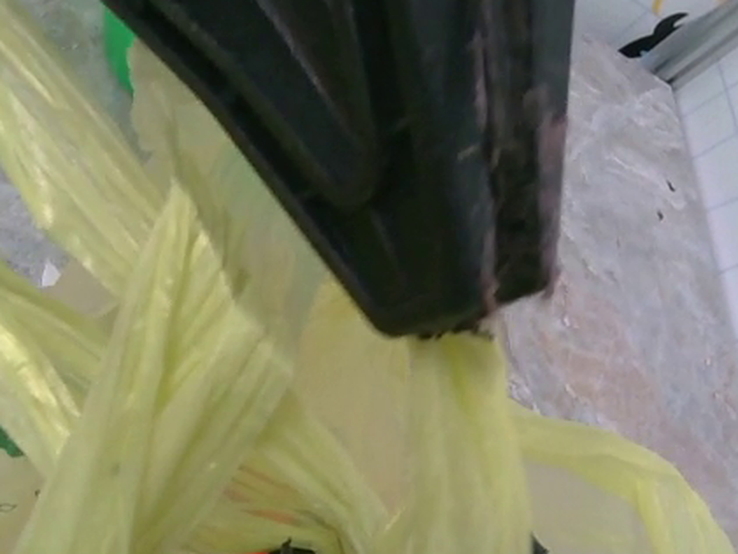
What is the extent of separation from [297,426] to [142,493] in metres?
0.02

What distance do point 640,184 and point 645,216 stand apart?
35mm

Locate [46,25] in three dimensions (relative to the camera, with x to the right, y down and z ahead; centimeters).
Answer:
(-16.7, -13.1, 36.4)

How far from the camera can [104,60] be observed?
373 millimetres

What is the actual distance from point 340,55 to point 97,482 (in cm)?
7.0

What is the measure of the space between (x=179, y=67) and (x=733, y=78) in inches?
31.65

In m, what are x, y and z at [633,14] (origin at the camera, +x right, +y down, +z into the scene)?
(0.291, -0.288, 0.751)

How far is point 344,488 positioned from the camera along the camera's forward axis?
0.10 meters

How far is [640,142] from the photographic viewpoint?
26.04 inches

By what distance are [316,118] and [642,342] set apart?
51.8cm

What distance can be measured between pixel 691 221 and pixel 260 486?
643 millimetres

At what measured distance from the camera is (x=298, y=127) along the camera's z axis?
0.06 metres

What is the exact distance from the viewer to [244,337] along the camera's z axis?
0.340ft

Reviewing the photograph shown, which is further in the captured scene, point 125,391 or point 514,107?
point 125,391

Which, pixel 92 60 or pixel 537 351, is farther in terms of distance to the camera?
pixel 537 351

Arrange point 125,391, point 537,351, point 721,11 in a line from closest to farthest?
point 125,391, point 537,351, point 721,11

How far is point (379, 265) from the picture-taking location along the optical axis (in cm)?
6.2

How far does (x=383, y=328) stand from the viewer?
0.07 m

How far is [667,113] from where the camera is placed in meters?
0.72

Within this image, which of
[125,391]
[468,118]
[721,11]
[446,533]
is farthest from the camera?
[721,11]

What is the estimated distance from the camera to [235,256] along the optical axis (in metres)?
0.11

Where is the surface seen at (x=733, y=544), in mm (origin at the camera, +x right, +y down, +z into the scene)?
(267, 196, 483)
